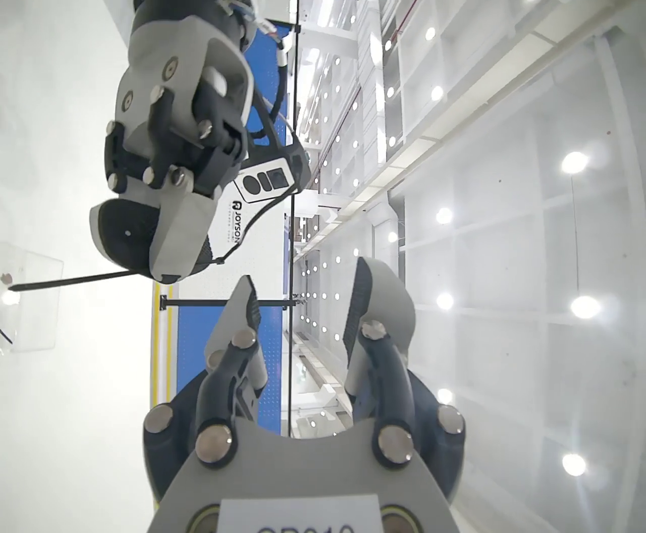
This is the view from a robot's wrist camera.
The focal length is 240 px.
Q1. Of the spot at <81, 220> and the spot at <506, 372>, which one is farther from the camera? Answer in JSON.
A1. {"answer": "spot at <506, 372>"}

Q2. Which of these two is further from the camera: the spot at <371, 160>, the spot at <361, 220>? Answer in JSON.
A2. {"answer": "spot at <361, 220>"}

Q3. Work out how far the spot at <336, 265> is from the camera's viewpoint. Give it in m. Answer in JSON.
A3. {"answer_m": 5.4}

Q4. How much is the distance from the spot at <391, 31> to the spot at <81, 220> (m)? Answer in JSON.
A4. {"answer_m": 4.7}

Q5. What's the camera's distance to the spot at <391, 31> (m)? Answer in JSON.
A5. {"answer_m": 3.5}

